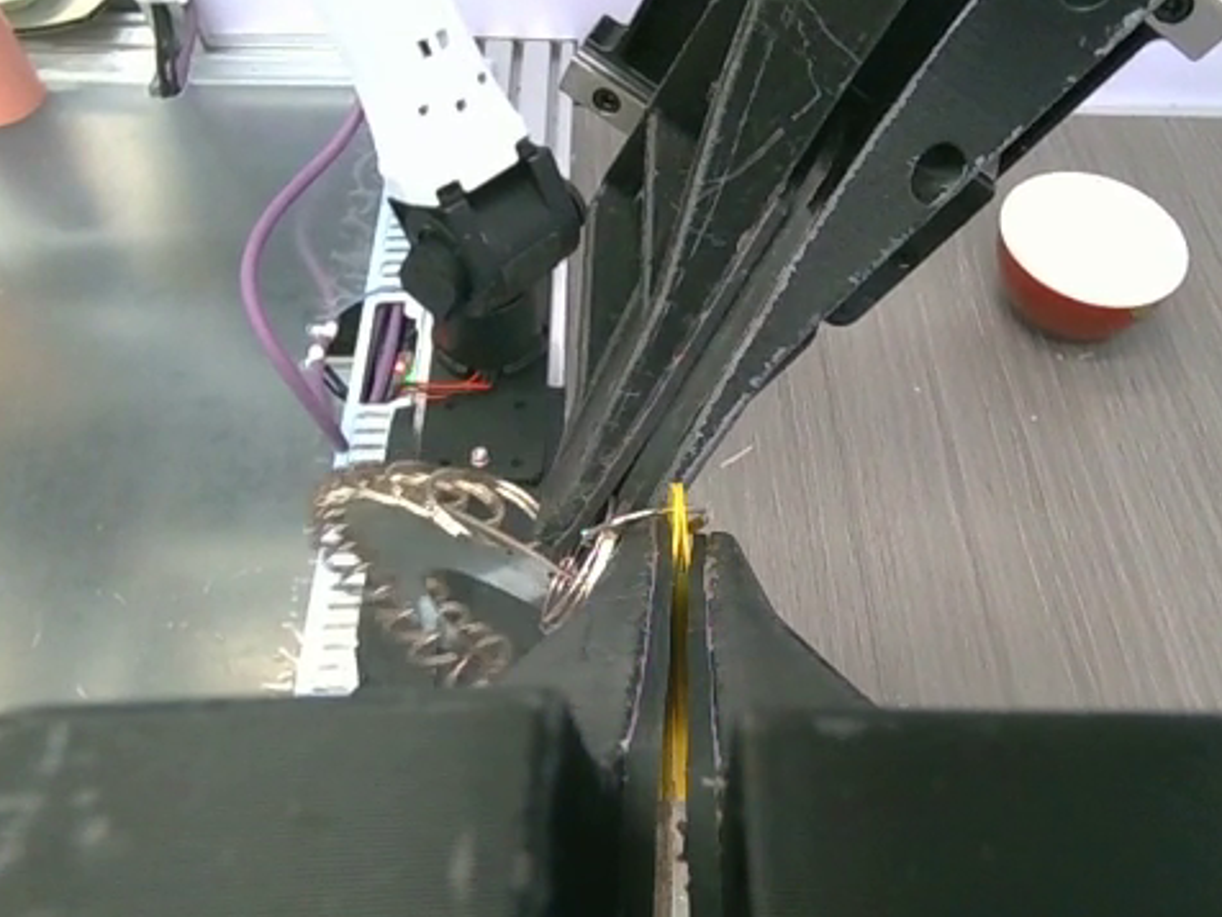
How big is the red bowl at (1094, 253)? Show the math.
Physical span ≈ 11.6 cm
Opposite edges: (999, 258), (1189, 258)
Span in pixels = 1189 − 999 = 190 px
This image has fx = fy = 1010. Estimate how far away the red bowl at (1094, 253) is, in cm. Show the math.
Depth = focal length × physical span / span in pixels = 1010 × 11.6 / 190 = 61.7 cm
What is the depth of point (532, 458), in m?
0.564
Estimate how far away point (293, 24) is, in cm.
75.3
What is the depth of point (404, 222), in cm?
50.3
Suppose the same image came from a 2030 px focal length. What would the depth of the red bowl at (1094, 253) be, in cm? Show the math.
Depth = focal length × physical span / span in pixels = 2030 × 11.6 / 190 = 123.9 cm
